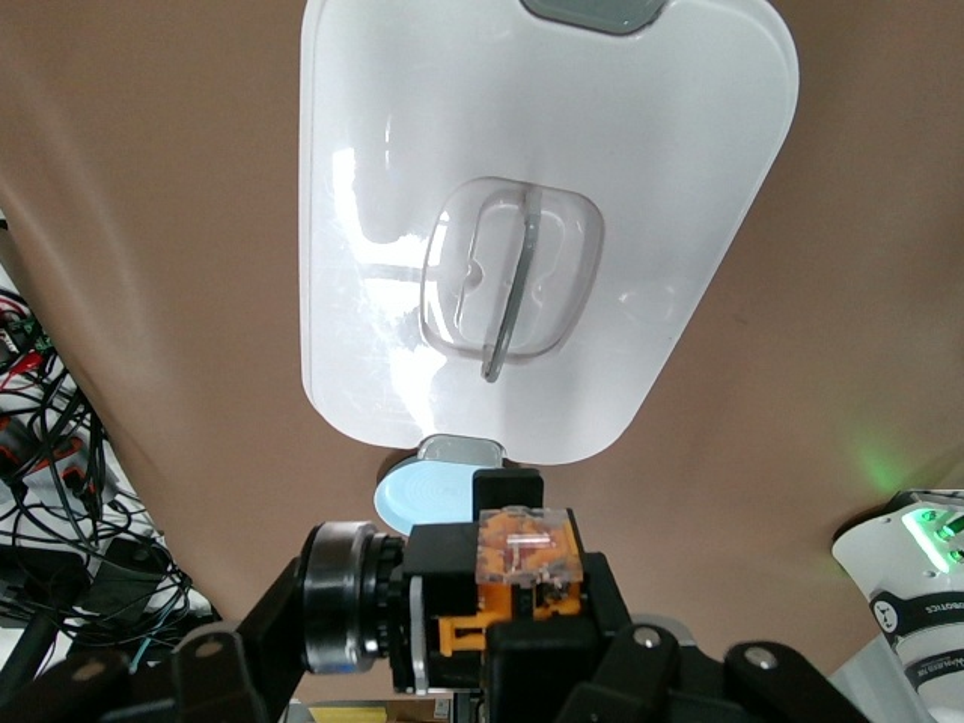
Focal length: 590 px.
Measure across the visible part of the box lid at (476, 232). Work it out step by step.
Actual size ≈ 23.9 cm
Opposite edges: (300, 232), (735, 232)
Size in pixels = 735 − 300 = 435 px
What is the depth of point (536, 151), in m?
0.285
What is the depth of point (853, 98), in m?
0.423
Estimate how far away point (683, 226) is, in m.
0.315
